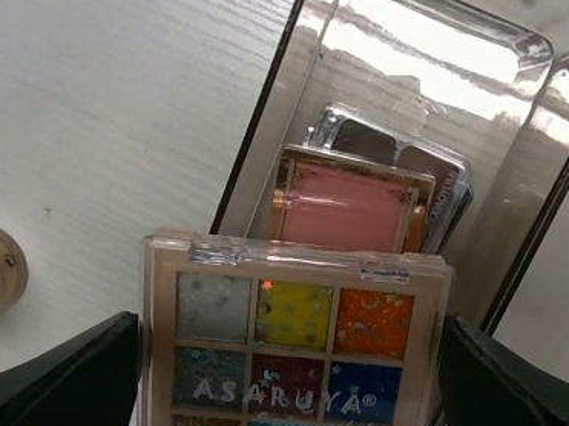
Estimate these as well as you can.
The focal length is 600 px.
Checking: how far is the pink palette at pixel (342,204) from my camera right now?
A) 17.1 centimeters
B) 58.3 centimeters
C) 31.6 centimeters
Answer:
A)
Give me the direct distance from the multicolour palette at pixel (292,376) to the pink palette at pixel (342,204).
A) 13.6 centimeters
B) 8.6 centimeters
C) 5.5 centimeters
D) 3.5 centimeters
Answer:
C)
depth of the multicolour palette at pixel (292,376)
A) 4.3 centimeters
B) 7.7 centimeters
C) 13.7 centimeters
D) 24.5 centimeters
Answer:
C)
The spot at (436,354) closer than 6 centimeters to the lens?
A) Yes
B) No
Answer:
B)
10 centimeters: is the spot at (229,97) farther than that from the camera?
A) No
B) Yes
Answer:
B)
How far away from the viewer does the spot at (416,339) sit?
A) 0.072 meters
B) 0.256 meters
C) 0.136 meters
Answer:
C)
